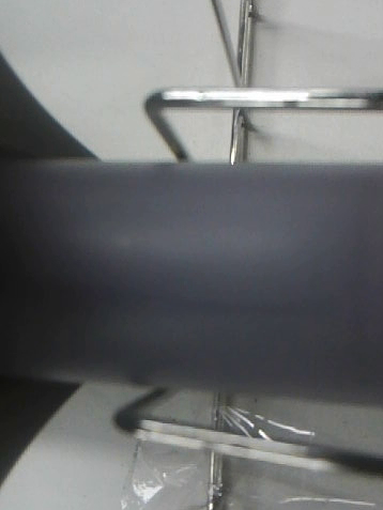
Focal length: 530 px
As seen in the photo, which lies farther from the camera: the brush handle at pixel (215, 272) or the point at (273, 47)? point at (273, 47)
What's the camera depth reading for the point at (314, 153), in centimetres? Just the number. 16.8
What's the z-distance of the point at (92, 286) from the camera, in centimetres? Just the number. 7.5
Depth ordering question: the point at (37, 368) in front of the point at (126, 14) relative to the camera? Yep
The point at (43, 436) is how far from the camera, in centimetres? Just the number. 17.8
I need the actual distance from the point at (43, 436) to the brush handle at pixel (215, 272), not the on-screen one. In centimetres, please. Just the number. 13.1
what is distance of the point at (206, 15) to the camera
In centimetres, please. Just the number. 18.5
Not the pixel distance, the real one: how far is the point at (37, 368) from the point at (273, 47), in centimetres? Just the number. 13.7
